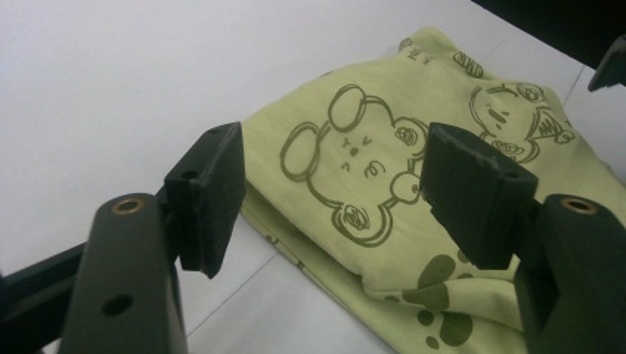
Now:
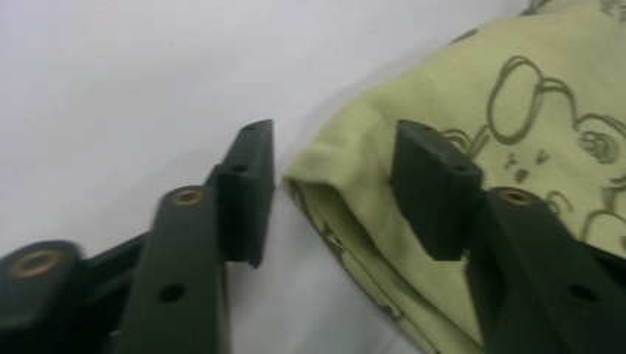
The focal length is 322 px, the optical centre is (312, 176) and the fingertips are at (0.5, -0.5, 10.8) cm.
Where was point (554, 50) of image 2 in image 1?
[375, 80]
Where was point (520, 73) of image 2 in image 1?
[350, 93]
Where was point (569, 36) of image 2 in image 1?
[386, 71]
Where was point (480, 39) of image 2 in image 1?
[330, 76]
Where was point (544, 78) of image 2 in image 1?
[366, 96]
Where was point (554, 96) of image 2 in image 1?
[374, 106]
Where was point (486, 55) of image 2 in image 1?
[330, 83]
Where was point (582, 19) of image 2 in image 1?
[395, 62]
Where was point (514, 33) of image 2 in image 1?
[352, 71]
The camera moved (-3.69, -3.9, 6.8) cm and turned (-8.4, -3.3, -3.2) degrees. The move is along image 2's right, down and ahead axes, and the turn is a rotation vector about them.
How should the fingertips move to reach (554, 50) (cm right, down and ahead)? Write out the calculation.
In image 1: (375, 80)
Lens distortion: small
Corrected for the turn = (375, 80) rotated by (8.4, 3.3, 3.2) degrees = (406, 29)
Parallax in x = 406 − 554 = -148 px
Pixels from centre = 406 − 312 = 94 px
Depth = (focal length × move right − pixels from centre × move ahead) ÷ parallax = (322 × (-3.69) − 94 × 6.8) ÷ (-148) = (-1188.18 − 639.2) ÷ (-148) = -1827.38 ÷ (-148) = 12.3 cm
Right of the camera = (x − centre x) × depth ÷ focal length = (554 − 312) × 12.3 ÷ 322 = 9.2 cm
Down from the camera = (y − centre y) × depth ÷ focal length = (50 − 176) × 12.3 ÷ 322 = -4.8 cm
From the fingertips = (right, down, depth) − fingertips = (9.2, -4.8, 12.3) − (0.5, -0.5, 10.8) = (8.7, -4.3, 1.5) cm
Between the fingers? no
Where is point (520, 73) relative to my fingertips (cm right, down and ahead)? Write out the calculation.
In image 1: (350, 93)
Lens distortion: small
Corrected for the turn = (350, 93) rotated by (8.4, 3.3, 3.2) degrees = (378, 42)
Parallax in x = 378 − 520 = -142 px
Pixels from centre = 378 − 312 = 66 px
Depth = (focal length × move right − pixels from centre × move ahead) ÷ parallax = (322 × (-3.69) − 66 × 6.8) ÷ (-142) = (-1188.18 − 448.8) ÷ (-142) = -1636.98 ÷ (-142) = 11.5 cm
Right of the camera = (x − centre x) × depth ÷ focal length = (520 − 312) × 11.5 ÷ 322 = 7.4 cm
Down from the camera = (y − centre y) × depth ÷ focal length = (73 − 176) × 11.5 ÷ 322 = -3.7 cm
From the fingertips = (right, down, depth) − fingertips = (7.4, -3.7, 11.5) − (0.5, -0.5, 10.8) = (6.9, -3.2, 0.7) cm
Between the fingers? no
